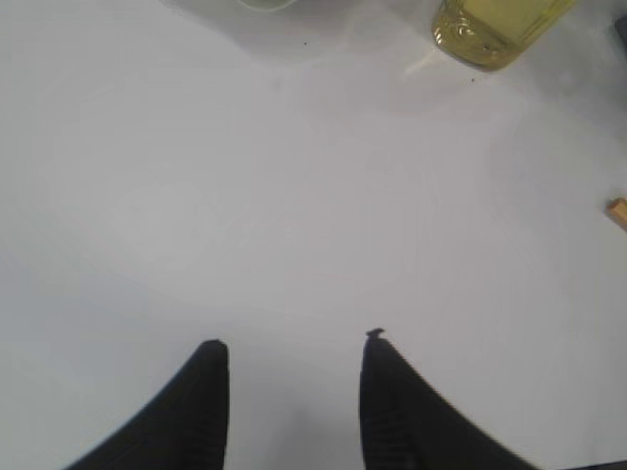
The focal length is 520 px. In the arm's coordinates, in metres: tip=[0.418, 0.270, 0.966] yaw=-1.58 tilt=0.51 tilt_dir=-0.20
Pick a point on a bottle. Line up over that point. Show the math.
Bottle: pixel (485, 32)
Going straight down, the gripper lands at: (255, 333)
Gap right in the image ≈ 0.141 m
Gap up in the image ≈ 0.188 m
Image right, in the arm's axes = (cos(yaw), sin(yaw)) = (cos(-1.58), sin(-1.58)) = (-0.009, -1.000)
Image up, in the arm's axes = (-sin(yaw), cos(yaw)) = (1.000, -0.009)
Move = gap right · image right + gap up · image up = 0.141 · (-0.009, -1.000) + 0.188 · (1.000, -0.009) = (0.187, -0.143) m
Target = tip + move = (0.418, 0.270) + (0.187, -0.143) = (0.605, 0.127) m
Length of the move = √(0.187² + (-0.143)²) = 0.235 m
Already lined up (within 0.02 m)? 0.235 ≥ 0.02, so no
